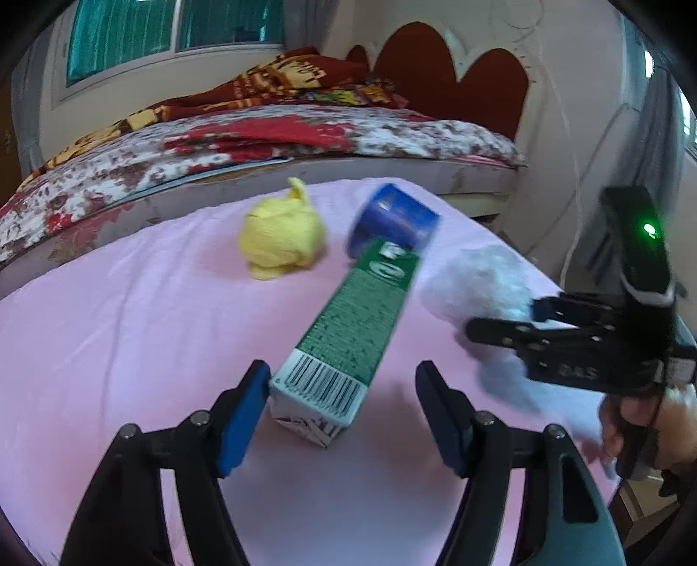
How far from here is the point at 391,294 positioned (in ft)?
0.474

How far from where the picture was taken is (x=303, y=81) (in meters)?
0.908

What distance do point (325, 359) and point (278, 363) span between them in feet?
0.232

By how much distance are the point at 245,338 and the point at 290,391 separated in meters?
0.096

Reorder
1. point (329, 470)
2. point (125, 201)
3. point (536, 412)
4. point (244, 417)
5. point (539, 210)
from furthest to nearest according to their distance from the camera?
point (539, 210), point (125, 201), point (536, 412), point (329, 470), point (244, 417)

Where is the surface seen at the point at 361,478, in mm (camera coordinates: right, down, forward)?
(11, 100, 122)

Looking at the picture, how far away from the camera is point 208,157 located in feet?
1.061

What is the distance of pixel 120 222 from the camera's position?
0.283 meters

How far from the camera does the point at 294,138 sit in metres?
0.370

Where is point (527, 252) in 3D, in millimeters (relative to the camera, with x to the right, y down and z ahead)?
(785, -189, 912)

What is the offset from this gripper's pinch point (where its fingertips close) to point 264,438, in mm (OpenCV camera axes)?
(-44, 47, 4)

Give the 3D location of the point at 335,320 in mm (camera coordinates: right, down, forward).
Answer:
(-3, 11, 126)

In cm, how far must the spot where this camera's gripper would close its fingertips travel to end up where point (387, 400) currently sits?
5.1

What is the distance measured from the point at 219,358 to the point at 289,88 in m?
1.278

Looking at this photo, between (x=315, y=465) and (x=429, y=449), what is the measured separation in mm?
68

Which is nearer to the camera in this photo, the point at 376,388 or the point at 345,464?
the point at 345,464

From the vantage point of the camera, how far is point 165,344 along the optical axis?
6.62 inches

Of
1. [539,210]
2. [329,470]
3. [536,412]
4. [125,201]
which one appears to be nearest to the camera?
[329,470]

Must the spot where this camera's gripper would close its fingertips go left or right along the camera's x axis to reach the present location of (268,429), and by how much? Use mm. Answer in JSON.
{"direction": "left", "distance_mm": 42}

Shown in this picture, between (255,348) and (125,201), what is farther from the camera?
(125,201)

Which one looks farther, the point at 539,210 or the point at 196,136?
the point at 539,210

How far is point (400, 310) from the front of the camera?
0.138 metres

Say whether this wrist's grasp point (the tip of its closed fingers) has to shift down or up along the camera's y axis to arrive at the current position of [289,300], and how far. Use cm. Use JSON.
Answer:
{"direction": "up", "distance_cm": 3.2}

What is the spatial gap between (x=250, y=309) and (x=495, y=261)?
0.620 ft

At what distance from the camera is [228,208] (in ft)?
1.040

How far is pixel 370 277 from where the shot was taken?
151 mm

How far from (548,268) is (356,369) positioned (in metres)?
1.124
